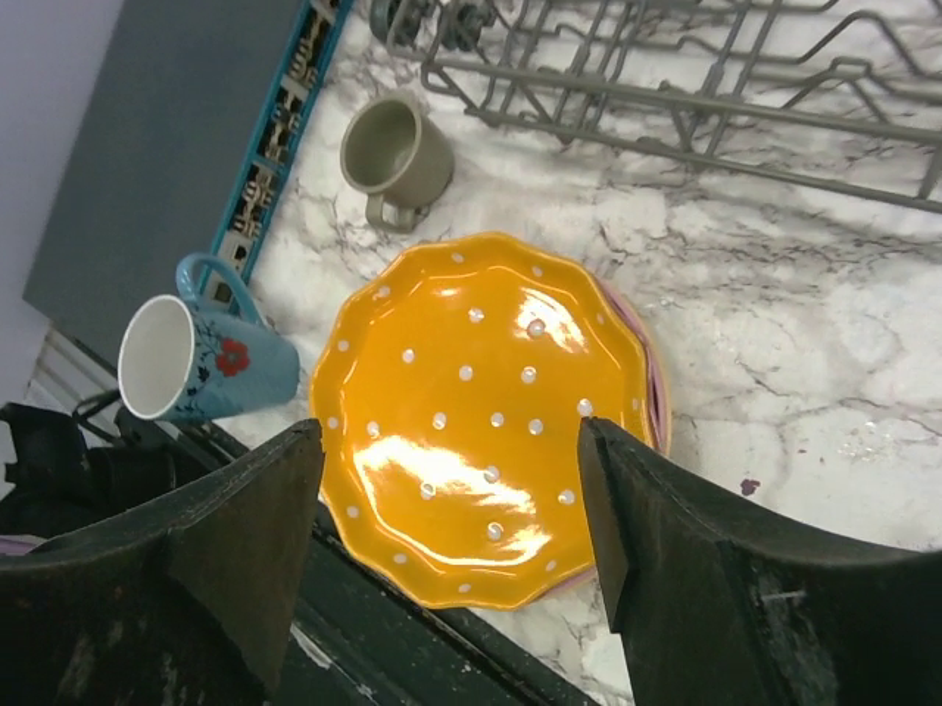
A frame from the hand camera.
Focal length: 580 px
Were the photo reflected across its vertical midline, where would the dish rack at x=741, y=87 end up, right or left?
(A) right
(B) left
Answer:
(B) left
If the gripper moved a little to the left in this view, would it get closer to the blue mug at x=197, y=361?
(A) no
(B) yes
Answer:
(B) yes
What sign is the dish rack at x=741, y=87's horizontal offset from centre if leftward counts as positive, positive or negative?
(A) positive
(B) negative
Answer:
(B) negative
